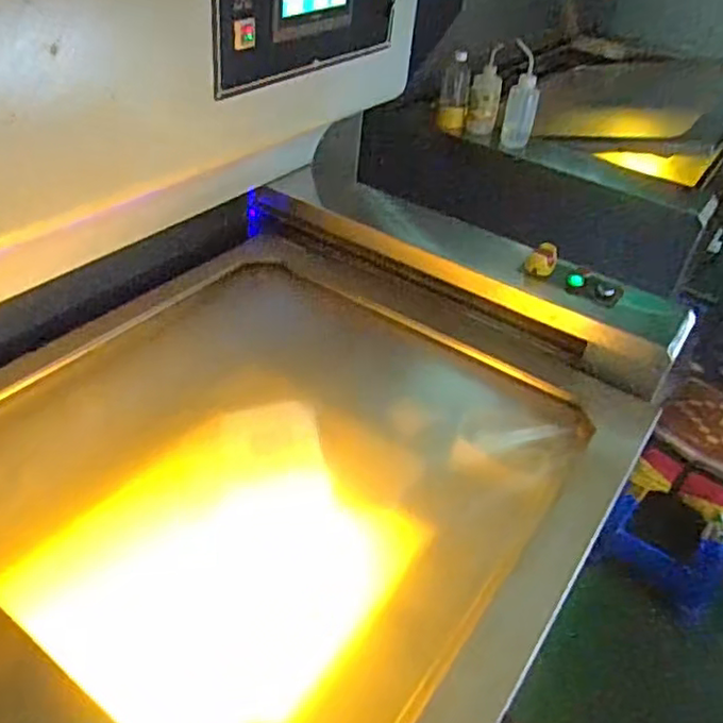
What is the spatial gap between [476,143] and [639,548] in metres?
1.209

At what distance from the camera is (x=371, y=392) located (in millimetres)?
1329

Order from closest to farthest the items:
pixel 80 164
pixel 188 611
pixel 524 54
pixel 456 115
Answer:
pixel 80 164
pixel 188 611
pixel 524 54
pixel 456 115

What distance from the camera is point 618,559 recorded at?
74.99 inches

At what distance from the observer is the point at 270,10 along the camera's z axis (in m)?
0.922

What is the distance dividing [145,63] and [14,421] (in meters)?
0.637

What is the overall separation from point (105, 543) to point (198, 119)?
629mm

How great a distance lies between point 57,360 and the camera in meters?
1.169

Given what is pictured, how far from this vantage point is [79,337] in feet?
3.915

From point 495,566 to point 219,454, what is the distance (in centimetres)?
51.1

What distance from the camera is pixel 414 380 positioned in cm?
130.4

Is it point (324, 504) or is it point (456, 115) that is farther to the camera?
point (456, 115)

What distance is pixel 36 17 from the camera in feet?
2.179

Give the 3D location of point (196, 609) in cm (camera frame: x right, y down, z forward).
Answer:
(-24.1, 36.1, 98.1)

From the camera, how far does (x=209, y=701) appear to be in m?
0.919

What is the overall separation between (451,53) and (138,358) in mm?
1184

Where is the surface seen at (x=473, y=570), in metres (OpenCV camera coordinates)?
(0.155, 0.290, 0.934)

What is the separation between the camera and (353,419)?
133.5 centimetres

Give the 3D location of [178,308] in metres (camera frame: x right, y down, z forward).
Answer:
(-0.350, -0.100, 1.286)

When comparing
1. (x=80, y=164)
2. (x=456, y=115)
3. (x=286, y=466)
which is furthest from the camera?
(x=456, y=115)

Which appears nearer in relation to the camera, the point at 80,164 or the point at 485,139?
the point at 80,164

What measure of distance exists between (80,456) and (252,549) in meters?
0.402

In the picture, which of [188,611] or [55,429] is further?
[55,429]
